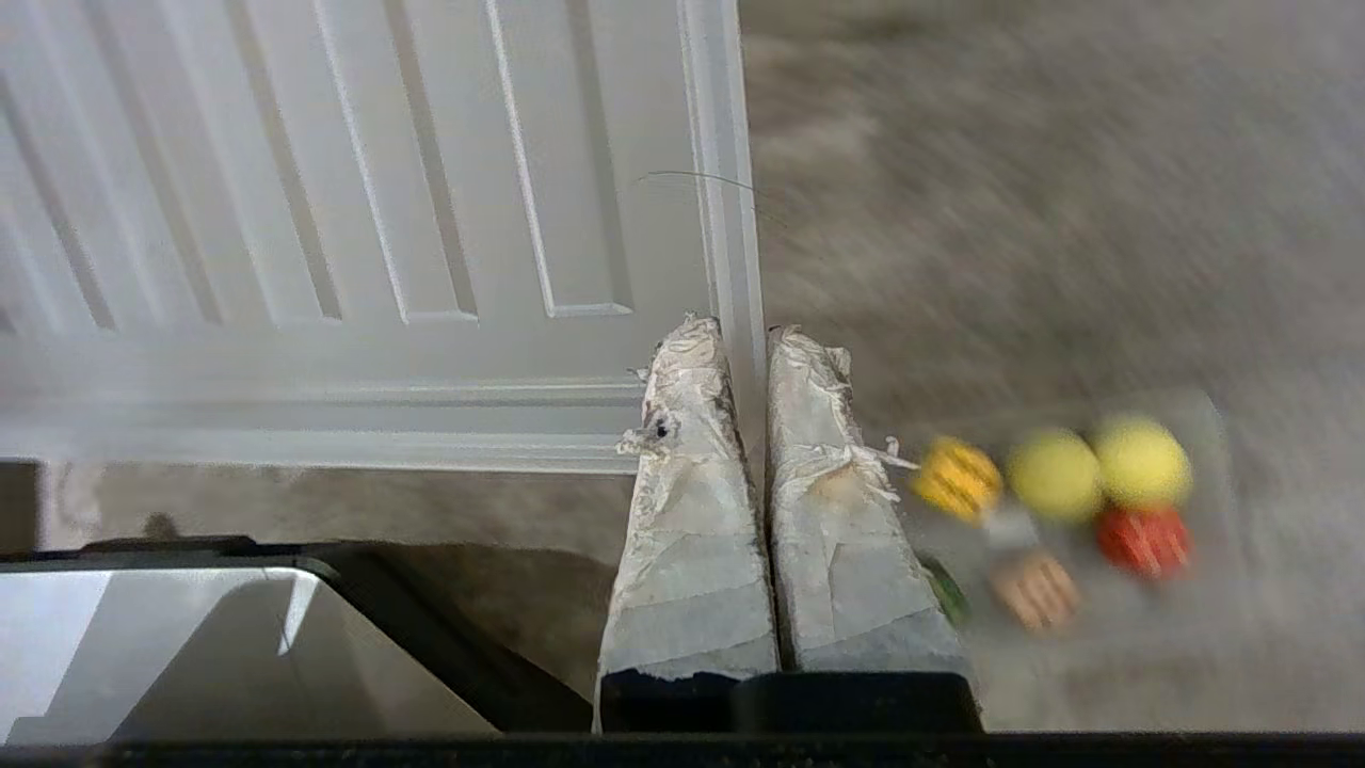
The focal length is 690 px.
### In screen terms, is the tan die located at column 1033, row 589 up or down from the tennis balls?
down

### Is the yellow die located at column 957, row 479 too wide relative to a 5.2 centimeters gripper opening?
yep

### The camera is staying still. Which way should the red die located at column 1143, row 540 move so it's centred from side to side in the photo?
left

### Express, in the camera's frame, the shift needed to bring the tennis balls located at column 1088, row 465 to the location of the yellow die located at column 957, row 479: left/right, up/down, forward/back.
left: 10.3 centimeters; down: 1.1 centimeters; forward: 0.5 centimeters

